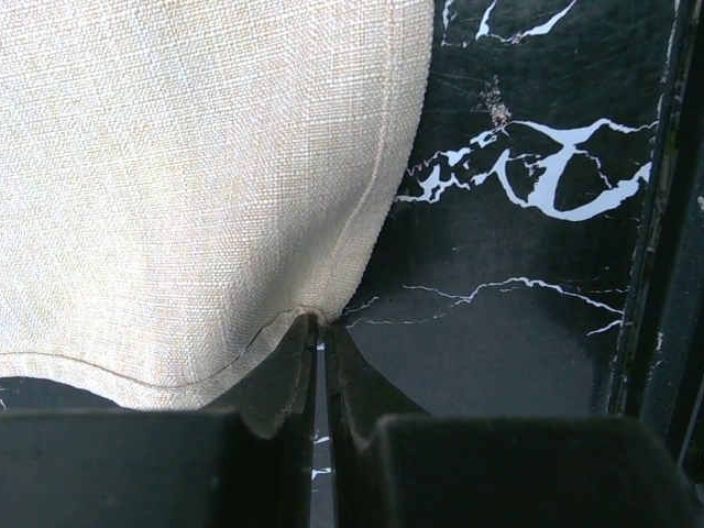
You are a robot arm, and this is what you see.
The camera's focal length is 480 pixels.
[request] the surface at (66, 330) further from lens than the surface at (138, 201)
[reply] yes
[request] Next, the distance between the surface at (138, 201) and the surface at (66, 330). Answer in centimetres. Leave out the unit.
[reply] 6.3
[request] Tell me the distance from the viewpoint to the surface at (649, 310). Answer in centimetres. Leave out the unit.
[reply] 14.4
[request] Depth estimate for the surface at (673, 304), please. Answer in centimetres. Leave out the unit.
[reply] 14.3
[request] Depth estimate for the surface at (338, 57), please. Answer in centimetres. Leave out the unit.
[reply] 11.0
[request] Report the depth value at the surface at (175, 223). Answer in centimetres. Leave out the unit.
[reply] 13.4
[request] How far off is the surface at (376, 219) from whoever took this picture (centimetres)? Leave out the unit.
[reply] 13.1
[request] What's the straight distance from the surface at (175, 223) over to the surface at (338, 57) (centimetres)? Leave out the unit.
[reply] 6.4
